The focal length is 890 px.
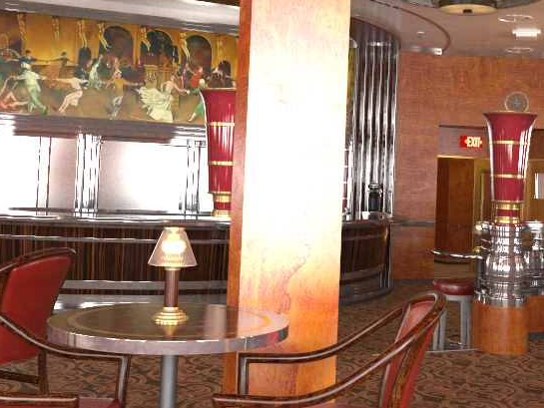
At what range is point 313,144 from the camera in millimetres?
2972

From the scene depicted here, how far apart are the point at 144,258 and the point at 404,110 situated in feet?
18.2

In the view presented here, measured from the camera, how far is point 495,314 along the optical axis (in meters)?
5.86

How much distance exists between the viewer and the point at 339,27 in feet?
9.76

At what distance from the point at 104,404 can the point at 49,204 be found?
989 centimetres

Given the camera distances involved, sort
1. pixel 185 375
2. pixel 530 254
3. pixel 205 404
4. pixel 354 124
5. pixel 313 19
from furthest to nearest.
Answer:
1. pixel 354 124
2. pixel 530 254
3. pixel 185 375
4. pixel 205 404
5. pixel 313 19

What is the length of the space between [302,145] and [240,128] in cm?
24

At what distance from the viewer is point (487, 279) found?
19.6 feet

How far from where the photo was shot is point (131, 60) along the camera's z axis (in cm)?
1226

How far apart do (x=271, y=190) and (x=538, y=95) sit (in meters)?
11.4

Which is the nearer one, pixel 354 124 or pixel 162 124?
pixel 162 124

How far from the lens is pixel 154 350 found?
2152 mm

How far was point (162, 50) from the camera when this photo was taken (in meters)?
12.4

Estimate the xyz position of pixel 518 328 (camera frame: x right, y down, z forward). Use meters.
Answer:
(1.64, 0.83, 5.85)

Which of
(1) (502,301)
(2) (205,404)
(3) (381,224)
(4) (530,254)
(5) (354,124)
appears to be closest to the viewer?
(2) (205,404)

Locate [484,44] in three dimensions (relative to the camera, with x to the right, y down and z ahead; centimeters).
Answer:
(312, -234, 1269)

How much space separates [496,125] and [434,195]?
7.87 meters

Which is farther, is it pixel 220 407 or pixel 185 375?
pixel 185 375

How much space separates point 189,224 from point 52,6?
4.26m

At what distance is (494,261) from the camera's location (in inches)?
232

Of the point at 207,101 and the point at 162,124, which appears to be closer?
the point at 207,101

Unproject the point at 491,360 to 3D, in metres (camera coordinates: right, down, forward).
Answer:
(1.41, 1.01, 5.65)

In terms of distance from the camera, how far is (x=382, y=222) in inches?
436
